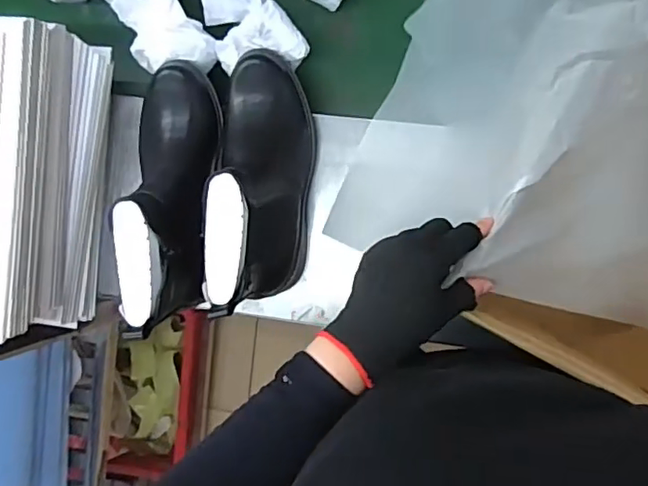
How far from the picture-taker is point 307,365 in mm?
420

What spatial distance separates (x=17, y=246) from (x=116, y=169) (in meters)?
0.159

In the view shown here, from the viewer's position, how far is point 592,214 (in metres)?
0.509

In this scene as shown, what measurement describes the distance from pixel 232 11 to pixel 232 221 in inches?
11.22

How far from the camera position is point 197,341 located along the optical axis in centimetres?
125.3

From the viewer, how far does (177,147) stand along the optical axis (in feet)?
1.818

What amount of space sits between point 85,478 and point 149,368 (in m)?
0.279

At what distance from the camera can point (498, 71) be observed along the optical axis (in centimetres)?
52.1

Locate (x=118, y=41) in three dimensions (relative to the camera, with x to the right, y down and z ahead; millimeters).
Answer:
(-264, -260, 714)

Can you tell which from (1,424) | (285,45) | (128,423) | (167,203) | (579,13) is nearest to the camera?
(579,13)

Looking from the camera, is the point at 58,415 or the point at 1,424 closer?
the point at 1,424

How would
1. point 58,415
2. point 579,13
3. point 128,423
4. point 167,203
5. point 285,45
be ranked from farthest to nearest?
point 128,423 → point 58,415 → point 285,45 → point 167,203 → point 579,13

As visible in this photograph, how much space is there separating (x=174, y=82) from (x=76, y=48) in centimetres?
11.2

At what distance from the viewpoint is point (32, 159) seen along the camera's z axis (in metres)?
0.541

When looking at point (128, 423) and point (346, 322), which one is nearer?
point (346, 322)

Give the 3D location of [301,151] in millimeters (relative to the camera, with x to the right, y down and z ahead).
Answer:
(-23, -95, 576)

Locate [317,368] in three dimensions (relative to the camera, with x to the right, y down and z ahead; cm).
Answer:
(-0.5, 9.0, 41.6)

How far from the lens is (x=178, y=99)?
588 millimetres

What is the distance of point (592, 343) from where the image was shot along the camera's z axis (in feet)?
1.848

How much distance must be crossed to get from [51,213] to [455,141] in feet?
1.380

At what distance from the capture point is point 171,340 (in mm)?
1204

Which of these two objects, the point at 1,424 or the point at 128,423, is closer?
the point at 1,424

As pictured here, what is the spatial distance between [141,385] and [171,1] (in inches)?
33.80
